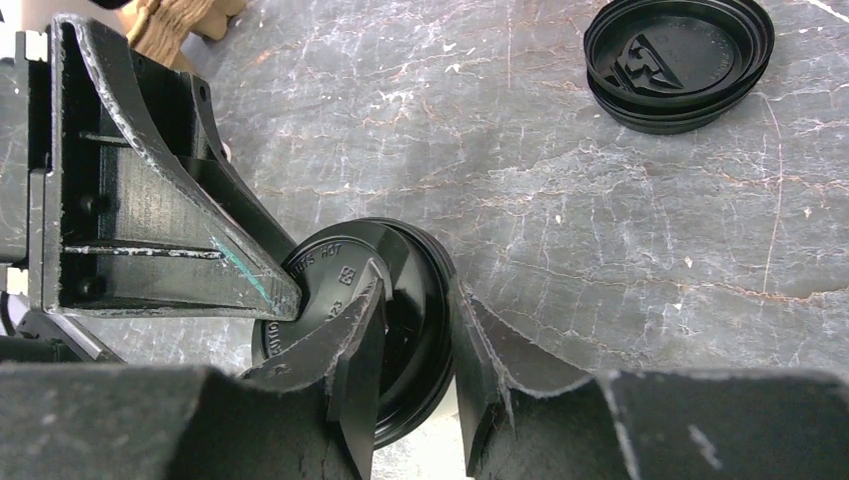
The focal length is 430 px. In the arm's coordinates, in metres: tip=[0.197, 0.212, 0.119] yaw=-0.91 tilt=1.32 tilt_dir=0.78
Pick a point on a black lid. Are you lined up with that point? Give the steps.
Black lid: pixel (676, 52)
Where the gripper would land if lowered vertically: (419, 290)
Error right in the image ≈ 0.119 m
Error up in the image ≈ 0.156 m
Image right, in the arm's axes = (cos(yaw), sin(yaw)) = (cos(-0.91), sin(-0.91)) = (0.614, -0.790)
Image up, in the arm's axes = (-sin(yaw), cos(yaw)) = (0.790, 0.614)
Move = error right * image right + error up * image up = 0.119 * (0.614, -0.790) + 0.156 * (0.790, 0.614) = (0.196, 0.002) m
New position = tip + move = (0.197, 0.212) + (0.196, 0.002) = (0.393, 0.214) m
Distance to move = sqrt(0.196^2 + 0.002^2) = 0.196 m
Lined up (within 0.02 m)? 0.196 >= 0.02, so no
